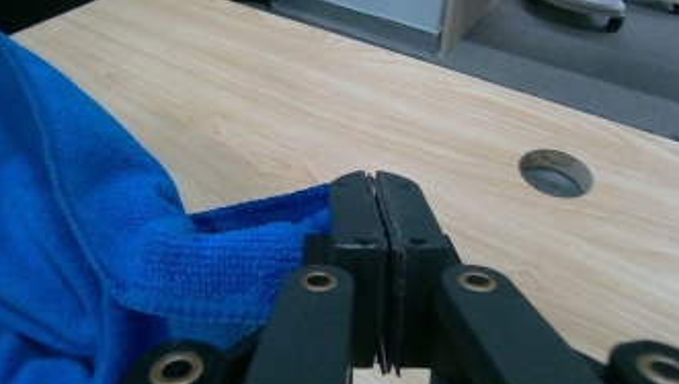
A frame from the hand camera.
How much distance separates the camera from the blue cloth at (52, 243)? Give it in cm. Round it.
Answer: Roughly 19 cm from the viewpoint.
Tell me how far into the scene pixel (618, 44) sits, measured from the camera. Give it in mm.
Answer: About 1546 mm.
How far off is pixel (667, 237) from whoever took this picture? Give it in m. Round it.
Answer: Estimated at 0.28 m.
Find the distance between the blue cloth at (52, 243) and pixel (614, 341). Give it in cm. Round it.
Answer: About 27 cm apart.
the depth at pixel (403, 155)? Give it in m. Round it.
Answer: 0.33 m, roughly.
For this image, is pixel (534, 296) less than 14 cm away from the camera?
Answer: nope
